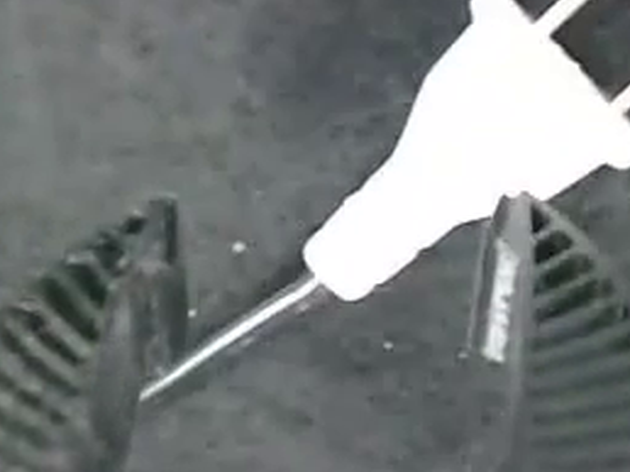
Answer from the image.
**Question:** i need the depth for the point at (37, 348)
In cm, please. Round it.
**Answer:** Roughly 10 cm.

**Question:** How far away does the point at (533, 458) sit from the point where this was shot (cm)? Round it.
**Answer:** Roughly 9 cm.

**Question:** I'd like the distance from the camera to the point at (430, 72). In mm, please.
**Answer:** Roughly 130 mm.

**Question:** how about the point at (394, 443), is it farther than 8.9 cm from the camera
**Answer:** Yep.

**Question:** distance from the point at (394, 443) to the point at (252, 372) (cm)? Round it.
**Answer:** Roughly 2 cm.

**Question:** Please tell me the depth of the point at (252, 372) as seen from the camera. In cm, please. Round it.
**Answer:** Roughly 15 cm.

